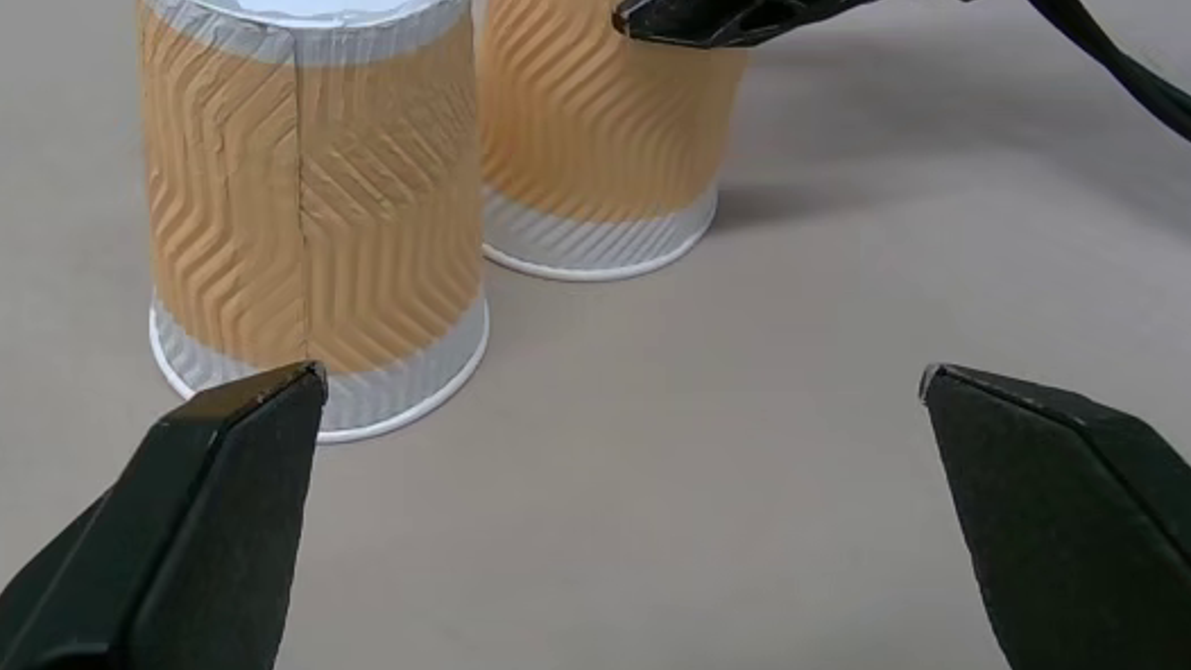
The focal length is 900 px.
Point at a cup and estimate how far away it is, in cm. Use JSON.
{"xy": [304, 7], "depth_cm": 14.1}
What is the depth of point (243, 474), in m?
0.076
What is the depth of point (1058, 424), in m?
0.078
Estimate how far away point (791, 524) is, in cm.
19.0
